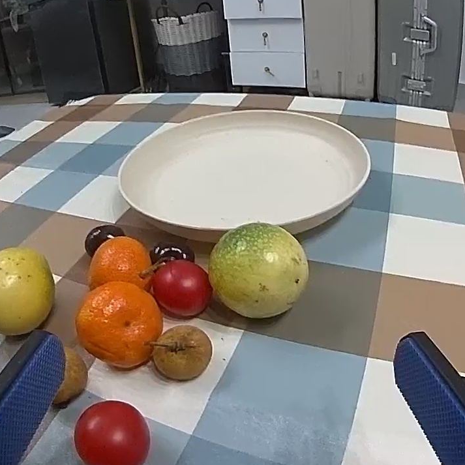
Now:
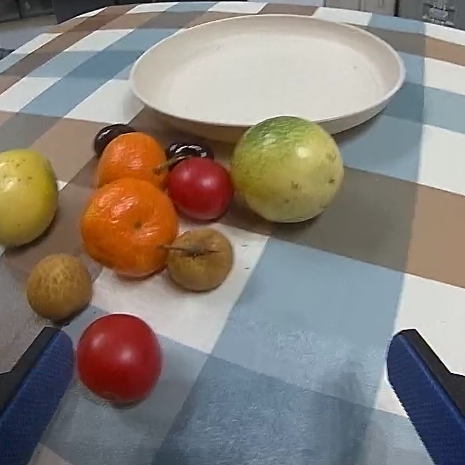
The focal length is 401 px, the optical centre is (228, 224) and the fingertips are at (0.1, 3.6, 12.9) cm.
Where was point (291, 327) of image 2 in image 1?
[264, 409]
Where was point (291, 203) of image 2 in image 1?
[260, 302]
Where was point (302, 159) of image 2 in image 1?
[270, 264]
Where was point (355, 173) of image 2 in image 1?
[323, 268]
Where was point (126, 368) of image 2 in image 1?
[118, 447]
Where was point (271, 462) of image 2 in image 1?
out of view
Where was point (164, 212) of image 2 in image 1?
[149, 312]
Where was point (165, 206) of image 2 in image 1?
[151, 306]
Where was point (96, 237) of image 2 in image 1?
[90, 333]
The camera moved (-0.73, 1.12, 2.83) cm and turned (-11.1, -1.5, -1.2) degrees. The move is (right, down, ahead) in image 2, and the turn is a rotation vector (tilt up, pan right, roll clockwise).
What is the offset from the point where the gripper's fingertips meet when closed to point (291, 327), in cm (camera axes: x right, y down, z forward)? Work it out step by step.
Same point in image 1: (264, 409)
Lens distortion: significant, but it mostly cancels in the depth
Corrected for the turn = (264, 409) rotated by (11.1, 1.5, 1.2) degrees = (269, 323)
Shift in x = 269 - 291 = -22 px
Pixels from centre = 269 - 228 = 41 px
Depth = (focal length * move right - pixels from centre * move ahead) / shift = (401 * (-0.73) - 41 * 2.83) / (-22) = (-292.73 - 116.03) / (-22) = -408.76 / (-22) = 18.6 cm
Right of the camera = (x - centre x) * depth / focal length = (291 - 228) * 18.6 / 401 = 2.9 cm
Down from the camera = (y - centre y) * depth / focal length = (327 - 224) * 18.6 / 401 = 4.8 cm
From the fingertips = (right, down, depth) - fingertips = (2.9, 4.8, 18.6) - (0.1, 3.6, 12.9) = (2.8, 1.2, 5.7) cm
Between the fingers? no
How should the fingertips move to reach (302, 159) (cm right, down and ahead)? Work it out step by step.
Same point in image 1: (270, 264)
Lens distortion: small
Corrected for the turn = (270, 264) rotated by (11.1, 1.5, 1.2) degrees = (281, 187)
Shift in y = 187 - 159 = 28 px
Pixels from centre = 187 - 224 = -37 px
Depth = (focal length * move down - pixels from centre * move ahead) / shift = (401 * 1.12 - (-37) * 2.83) / 28 = (449.12 - (-104.71)) / 28 = 553.83 / 28 = 19.8 cm
Right of the camera ≈ 3.8 cm
Down from the camera ≈ -3.3 cm
From the fingertips = (right, down, depth) - fingertips = (3.8, -3.3, 19.8) - (0.1, 3.6, 12.9) = (3.7, -6.9, 6.9) cm
Between the fingers? no
